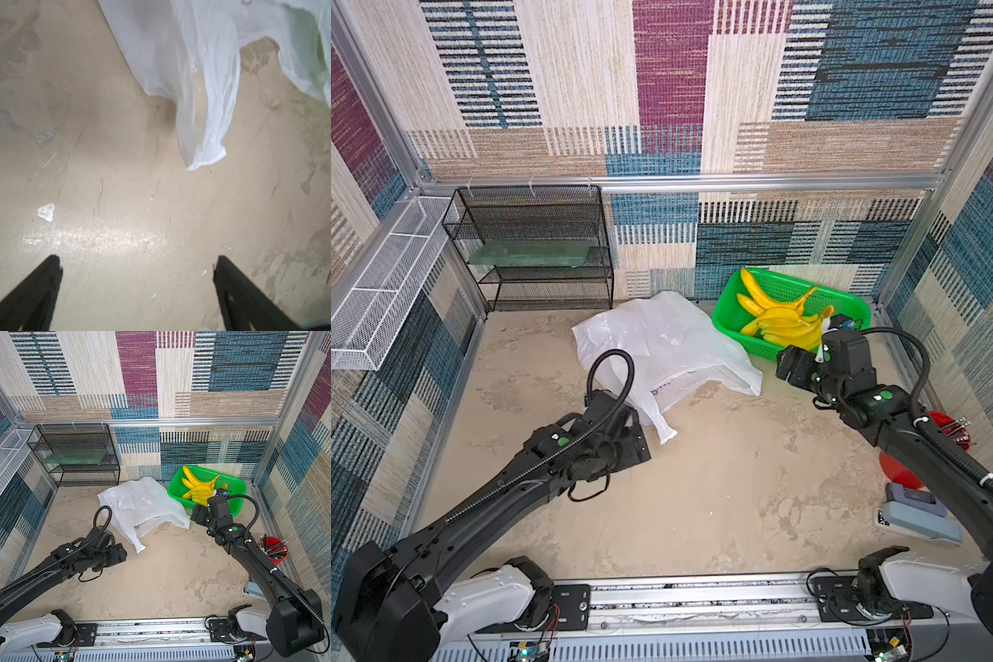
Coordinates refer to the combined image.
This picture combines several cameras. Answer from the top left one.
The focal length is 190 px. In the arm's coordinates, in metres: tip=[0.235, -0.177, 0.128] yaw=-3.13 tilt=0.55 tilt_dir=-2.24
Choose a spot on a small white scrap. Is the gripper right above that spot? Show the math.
Small white scrap: pixel (46, 212)
Spot straight below the gripper: (101, 203)
Offset right in the image ≈ -0.055 m
Offset up in the image ≈ -0.003 m
Image right, in the arm's axes = (cos(yaw), sin(yaw)) = (cos(-3.13), sin(-3.13)) = (-1.000, -0.012)
Image up, in the arm's axes = (-sin(yaw), cos(yaw)) = (0.012, -1.000)
Move = offset right × image right + offset up × image up = -0.055 × (-1.000, -0.012) + (-0.003) × (0.012, -1.000) = (0.055, 0.004) m
Goal = tip + move = (0.235, -0.177) + (0.055, 0.004) = (0.290, -0.173) m
Distance to move = √(0.055² + 0.004²) = 0.055 m
Lined up (within 0.02 m)? 0.055 ≥ 0.02, so no
